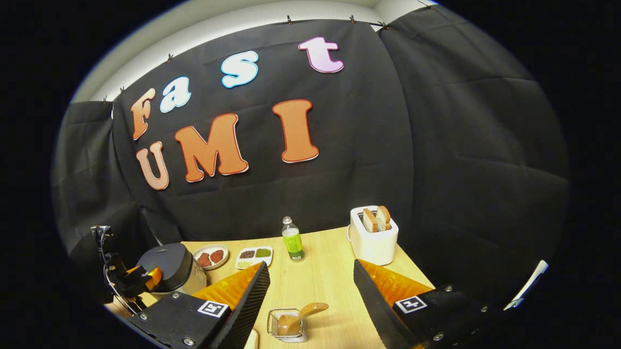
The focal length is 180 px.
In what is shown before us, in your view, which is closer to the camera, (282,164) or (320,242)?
(320,242)

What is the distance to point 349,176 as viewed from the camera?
824mm

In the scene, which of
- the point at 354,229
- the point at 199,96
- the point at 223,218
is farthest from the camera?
the point at 223,218

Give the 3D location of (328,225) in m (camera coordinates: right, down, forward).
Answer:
(0.095, 0.303, 0.882)

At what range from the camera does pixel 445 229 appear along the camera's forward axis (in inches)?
24.13

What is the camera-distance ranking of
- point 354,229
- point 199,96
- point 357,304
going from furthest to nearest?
1. point 199,96
2. point 354,229
3. point 357,304

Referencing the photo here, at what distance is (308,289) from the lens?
1.445 ft

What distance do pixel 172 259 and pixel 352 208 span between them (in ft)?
2.734

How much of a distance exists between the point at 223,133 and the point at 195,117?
200mm

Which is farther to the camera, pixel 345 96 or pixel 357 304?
pixel 345 96

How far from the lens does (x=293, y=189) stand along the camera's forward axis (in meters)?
0.826

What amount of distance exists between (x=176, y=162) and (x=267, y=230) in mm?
663

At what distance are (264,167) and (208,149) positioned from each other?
30.4 cm

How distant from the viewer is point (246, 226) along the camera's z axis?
2.802ft

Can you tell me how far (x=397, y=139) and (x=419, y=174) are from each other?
9.09 inches

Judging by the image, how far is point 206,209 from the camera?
81.8cm

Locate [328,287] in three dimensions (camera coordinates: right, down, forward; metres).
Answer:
(0.059, 0.397, 0.435)

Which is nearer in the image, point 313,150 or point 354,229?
point 354,229

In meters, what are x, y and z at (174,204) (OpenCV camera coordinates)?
(-0.823, 0.190, 0.807)

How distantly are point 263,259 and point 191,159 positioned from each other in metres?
0.651

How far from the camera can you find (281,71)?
0.685 metres

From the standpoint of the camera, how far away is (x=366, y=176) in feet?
2.705

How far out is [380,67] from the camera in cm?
69.1
